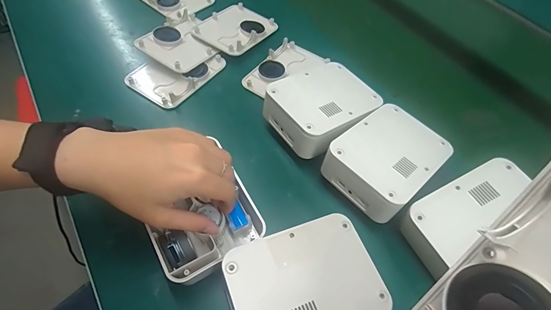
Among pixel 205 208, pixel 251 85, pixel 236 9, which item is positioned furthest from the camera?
pixel 236 9

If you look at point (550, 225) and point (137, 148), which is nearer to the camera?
point (550, 225)

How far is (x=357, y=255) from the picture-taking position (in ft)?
0.898

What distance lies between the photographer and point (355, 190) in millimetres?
326

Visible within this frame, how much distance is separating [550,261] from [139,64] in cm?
51.1

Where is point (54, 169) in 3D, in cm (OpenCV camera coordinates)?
(-16.2, 1.1, 22.8)

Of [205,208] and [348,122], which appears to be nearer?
[205,208]

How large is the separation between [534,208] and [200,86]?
1.362ft

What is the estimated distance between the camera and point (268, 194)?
36.6cm

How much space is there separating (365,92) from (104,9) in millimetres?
475

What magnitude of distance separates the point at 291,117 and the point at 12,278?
5.253 ft

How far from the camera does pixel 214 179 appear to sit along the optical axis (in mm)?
255

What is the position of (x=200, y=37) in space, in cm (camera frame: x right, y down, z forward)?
(-11.8, -18.5, 49.3)

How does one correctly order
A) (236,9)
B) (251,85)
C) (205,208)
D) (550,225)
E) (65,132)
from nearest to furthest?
(550,225), (65,132), (205,208), (251,85), (236,9)

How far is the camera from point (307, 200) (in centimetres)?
35.8

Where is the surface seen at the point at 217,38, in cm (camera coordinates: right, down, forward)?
(-9.1, -18.4, 49.4)

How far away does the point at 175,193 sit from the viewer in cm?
24.4

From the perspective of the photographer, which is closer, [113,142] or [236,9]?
[113,142]

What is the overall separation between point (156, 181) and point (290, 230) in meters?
0.122

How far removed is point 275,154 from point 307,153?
1.85 inches

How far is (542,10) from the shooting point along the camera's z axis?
0.706 meters

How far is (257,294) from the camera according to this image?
24.4cm

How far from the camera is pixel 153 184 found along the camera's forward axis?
0.237 m
